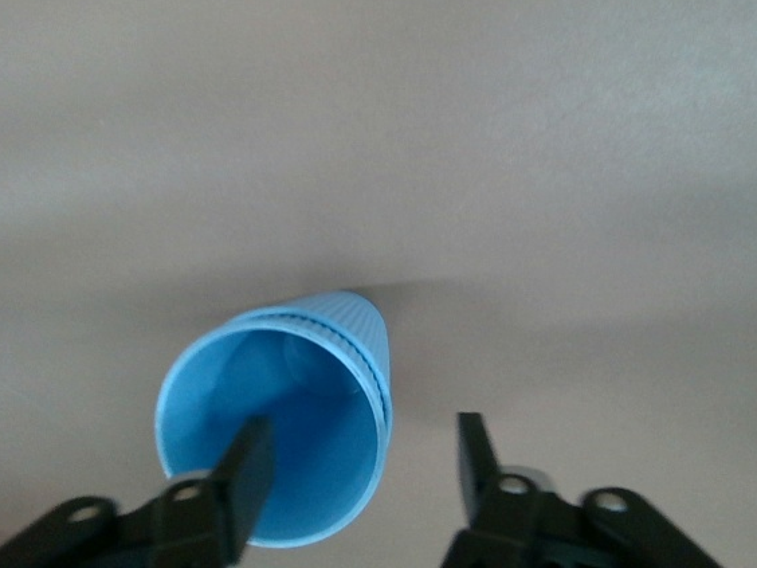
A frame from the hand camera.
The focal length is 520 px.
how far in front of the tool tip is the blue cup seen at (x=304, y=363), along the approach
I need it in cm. 12.3 cm
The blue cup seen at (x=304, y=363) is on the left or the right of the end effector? left
